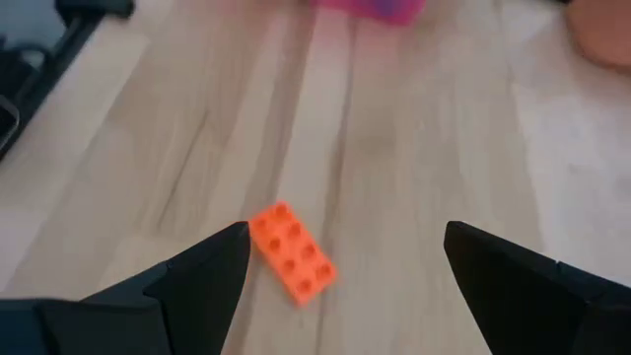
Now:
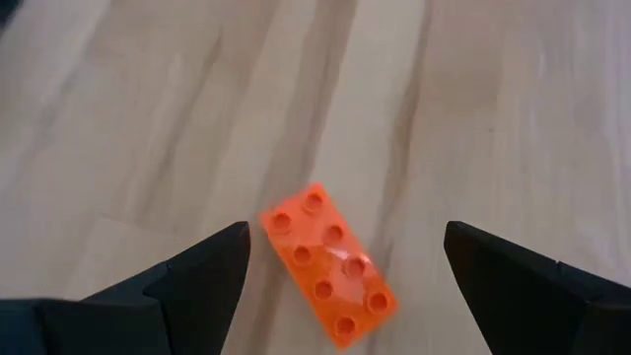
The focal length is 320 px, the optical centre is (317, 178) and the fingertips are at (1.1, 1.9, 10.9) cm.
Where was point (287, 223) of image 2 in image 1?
[264, 225]
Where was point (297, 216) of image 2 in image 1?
[270, 221]
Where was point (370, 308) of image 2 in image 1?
[320, 271]
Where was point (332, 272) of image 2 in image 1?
[294, 254]
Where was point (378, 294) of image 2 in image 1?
[324, 266]
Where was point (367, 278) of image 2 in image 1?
[316, 257]
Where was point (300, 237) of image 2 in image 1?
[272, 234]
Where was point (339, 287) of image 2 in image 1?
[299, 263]
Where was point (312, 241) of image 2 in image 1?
[280, 236]
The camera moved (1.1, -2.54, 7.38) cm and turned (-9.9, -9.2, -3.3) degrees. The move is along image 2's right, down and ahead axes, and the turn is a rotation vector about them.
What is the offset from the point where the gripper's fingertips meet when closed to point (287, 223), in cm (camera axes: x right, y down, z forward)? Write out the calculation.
In image 1: (264, 225)
Lens distortion: small
With the camera's turn undone = (264, 225) rotated by (9.9, 9.2, 3.3) degrees = (315, 167)
Shift in y = 167 - 223 = -56 px
Pixels from centre = 167 - 178 = -11 px
Depth = (focal length × move down - pixels from centre × move ahead) / shift = (320 × (-2.54) - (-11) × 7.38) / (-56) = (-812.8 - (-81.18)) / (-56) = -731.62 / (-56) = 13.1 cm
Right of the camera = (x - centre x) × depth / focal length = (287 - 317) × 13.1 / 320 = -1.2 cm
Down from the camera = (y - centre y) × depth / focal length = (223 - 178) × 13.1 / 320 = 1.8 cm
Offset = (right, down, depth) - fingertips = (-1.2, 1.8, 13.1) - (1.1, 1.9, 10.9) = (-2.3, -0.1, 2.2) cm
Between the fingers? no
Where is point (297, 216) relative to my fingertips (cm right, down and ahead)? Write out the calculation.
In image 1: (270, 221)
Lens distortion: small
With the camera's turn undone = (270, 221) rotated by (9.9, 9.2, 3.3) degrees = (321, 164)
Shift in y = 164 - 216 = -52 px
Pixels from centre = 164 - 178 = -14 px
Depth = (focal length × move down - pixels from centre × move ahead) / shift = (320 × (-2.54) - (-14) × 7.38) / (-52) = (-812.8 - (-103.32)) / (-52) = -709.48 / (-52) = 13.6 cm
Right of the camera = (x - centre x) × depth / focal length = (297 - 317) × 13.6 / 320 = -0.8 cm
Down from the camera = (y - centre y) × depth / focal length = (216 - 178) × 13.6 / 320 = 1.6 cm
Offset = (right, down, depth) - fingertips = (-0.8, 1.6, 13.6) - (1.1, 1.9, 10.9) = (-1.9, -0.3, 2.7) cm
Between the fingers? no
